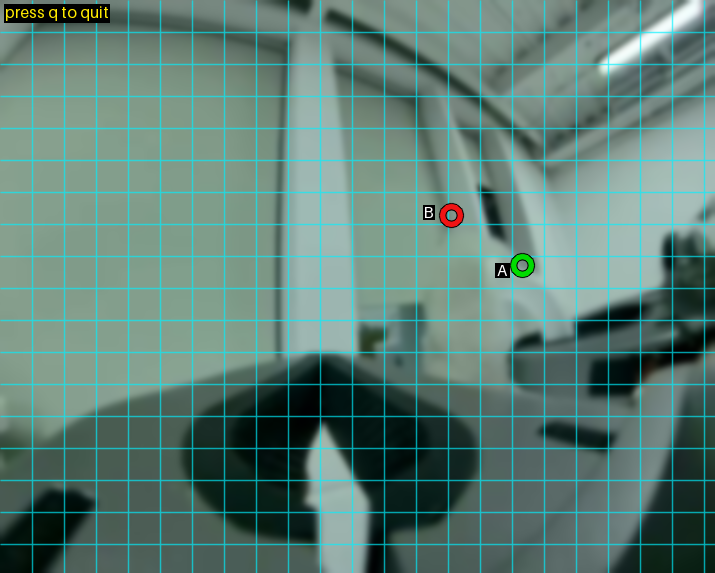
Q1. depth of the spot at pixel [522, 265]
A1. It's about 1.81 meters away.

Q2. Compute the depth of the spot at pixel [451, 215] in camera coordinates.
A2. It's roughly 1.36 meters from the lens.

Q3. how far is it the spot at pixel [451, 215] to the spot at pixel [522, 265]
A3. 0.93 meters or so.

